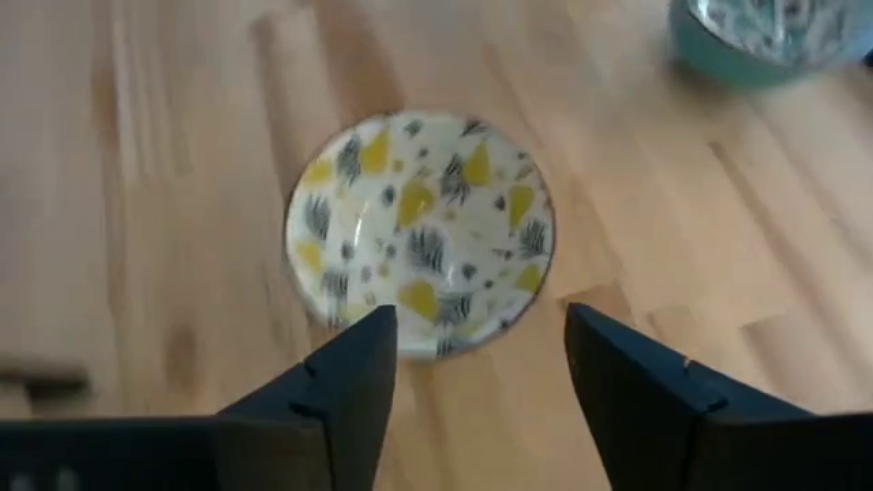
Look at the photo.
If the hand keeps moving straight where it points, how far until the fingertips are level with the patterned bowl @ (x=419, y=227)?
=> 127 mm
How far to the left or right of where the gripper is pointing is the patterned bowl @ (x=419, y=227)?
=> 24 mm to the left
